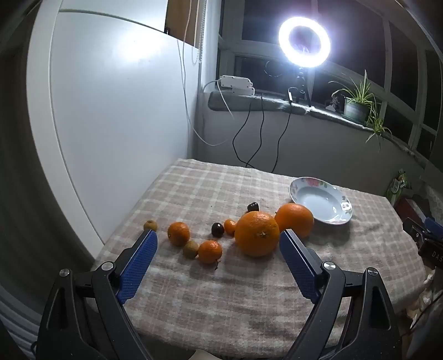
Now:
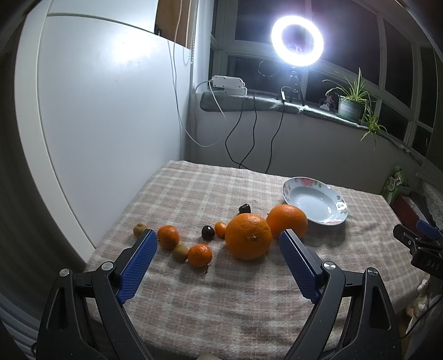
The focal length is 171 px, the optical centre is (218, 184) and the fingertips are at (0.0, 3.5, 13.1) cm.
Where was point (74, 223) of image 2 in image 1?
[84, 219]
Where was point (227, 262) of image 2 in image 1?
[236, 258]
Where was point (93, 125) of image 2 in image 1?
[104, 121]
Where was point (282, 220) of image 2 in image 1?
[289, 218]
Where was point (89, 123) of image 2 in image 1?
[100, 119]
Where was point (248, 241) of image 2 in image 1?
[258, 238]
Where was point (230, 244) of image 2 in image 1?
[239, 241]
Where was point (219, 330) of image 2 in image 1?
[228, 325]
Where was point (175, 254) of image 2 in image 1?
[186, 251]
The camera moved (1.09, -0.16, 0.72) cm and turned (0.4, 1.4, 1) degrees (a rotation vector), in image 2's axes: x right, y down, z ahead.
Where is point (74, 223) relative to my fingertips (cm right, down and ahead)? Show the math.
Match in image 1: (84, 219)
Lens distortion: too large to triangulate
Depth by eye ≈ 19.5 cm
Right of the camera ≈ -23.1 cm
Down from the camera ≈ 6.3 cm
Offset = (right, down, depth) - fingertips = (-23.1, 6.3, 19.5) - (0.0, 3.5, 13.1) = (-23.1, 2.8, 6.4) cm
Between the fingers? no
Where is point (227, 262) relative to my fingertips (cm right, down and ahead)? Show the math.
Match in image 1: (236, 258)
Lens distortion: small
Corrected for the turn = (236, 258) rotated by (-0.4, -1.4, -1) degrees = (233, 259)
Disparity in x = 233 - 227 = 6 px, too small to triangulate
Depth by eye ≈ 25.0 cm
Right of the camera ≈ 1.4 cm
Down from the camera ≈ 12.4 cm
Offset = (right, down, depth) - fingertips = (1.4, 12.4, 25.0) - (0.0, 3.5, 13.1) = (1.4, 8.9, 11.9) cm
Between the fingers? no
